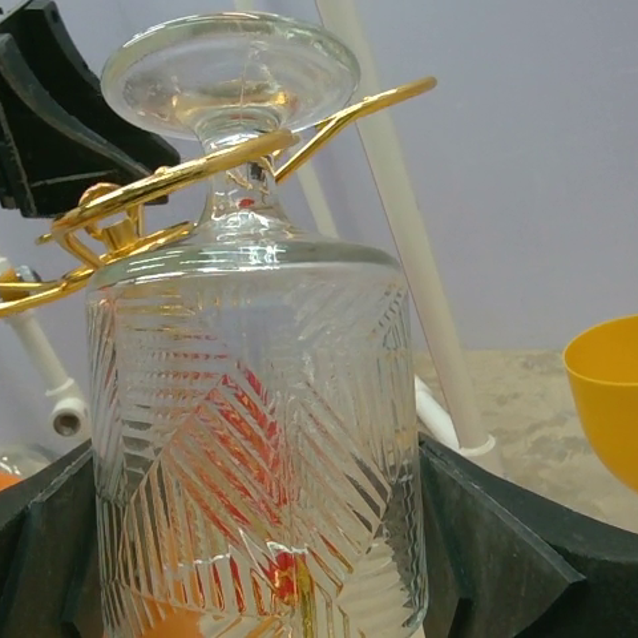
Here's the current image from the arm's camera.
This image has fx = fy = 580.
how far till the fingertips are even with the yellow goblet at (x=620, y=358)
The yellow goblet at (x=620, y=358): 146 millimeters.
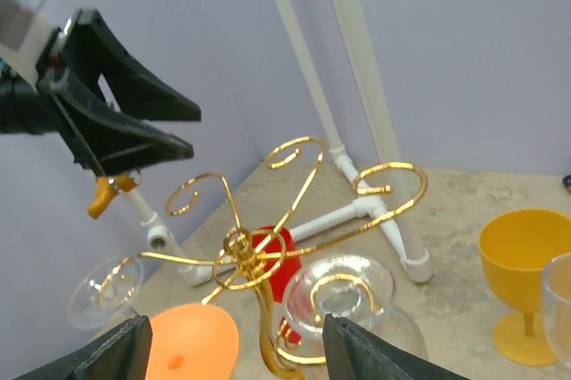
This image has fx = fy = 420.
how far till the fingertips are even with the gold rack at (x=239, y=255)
The gold rack at (x=239, y=255): 109 millimeters.
